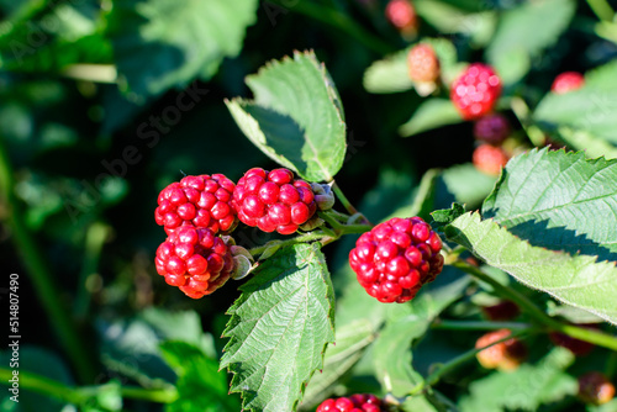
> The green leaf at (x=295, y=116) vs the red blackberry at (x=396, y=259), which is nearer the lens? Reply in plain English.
The red blackberry is closer to the camera.
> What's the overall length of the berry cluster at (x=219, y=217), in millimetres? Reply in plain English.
Roughly 35 mm.
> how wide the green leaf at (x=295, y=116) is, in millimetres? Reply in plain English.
About 25 mm, judging by the image.
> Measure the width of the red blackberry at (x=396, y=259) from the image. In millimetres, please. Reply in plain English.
Somewhere near 19 mm.
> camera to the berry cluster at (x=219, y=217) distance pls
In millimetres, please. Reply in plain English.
I'd estimate 195 mm.
